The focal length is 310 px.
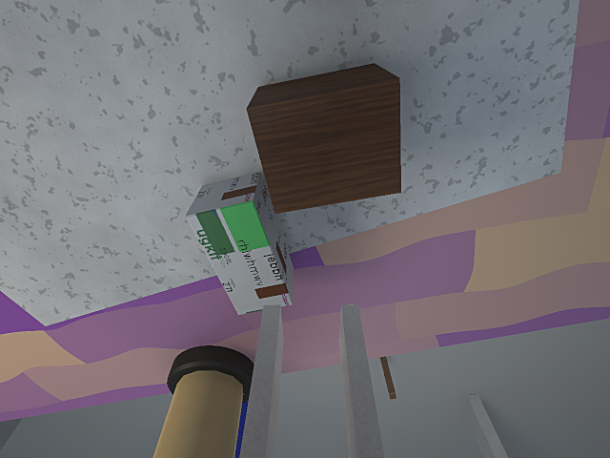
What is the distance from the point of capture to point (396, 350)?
33.1 centimetres

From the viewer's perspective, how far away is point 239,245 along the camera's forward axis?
0.20 meters

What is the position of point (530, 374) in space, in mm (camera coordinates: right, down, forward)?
(1334, 860, 1864)

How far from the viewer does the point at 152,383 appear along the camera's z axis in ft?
1.16

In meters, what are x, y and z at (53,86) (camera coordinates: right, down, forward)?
(-0.146, -0.083, 0.183)

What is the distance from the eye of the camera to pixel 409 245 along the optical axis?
254mm

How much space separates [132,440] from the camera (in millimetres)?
2213

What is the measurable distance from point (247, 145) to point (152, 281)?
0.491 ft

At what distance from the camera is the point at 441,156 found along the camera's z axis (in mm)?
212

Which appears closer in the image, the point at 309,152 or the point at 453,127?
the point at 309,152

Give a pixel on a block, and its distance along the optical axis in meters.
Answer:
(329,137), 0.149 meters

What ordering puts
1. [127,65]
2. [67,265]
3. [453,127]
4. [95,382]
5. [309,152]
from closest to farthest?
[309,152]
[127,65]
[453,127]
[67,265]
[95,382]

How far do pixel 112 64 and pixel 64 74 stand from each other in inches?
1.17

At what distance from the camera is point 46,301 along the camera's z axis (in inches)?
10.97

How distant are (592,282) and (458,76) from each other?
23.7cm

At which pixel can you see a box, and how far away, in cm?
[243,242], 19.6 cm

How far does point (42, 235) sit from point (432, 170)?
0.29 metres

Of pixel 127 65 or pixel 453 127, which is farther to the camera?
pixel 453 127

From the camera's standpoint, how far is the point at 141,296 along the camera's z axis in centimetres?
27.8
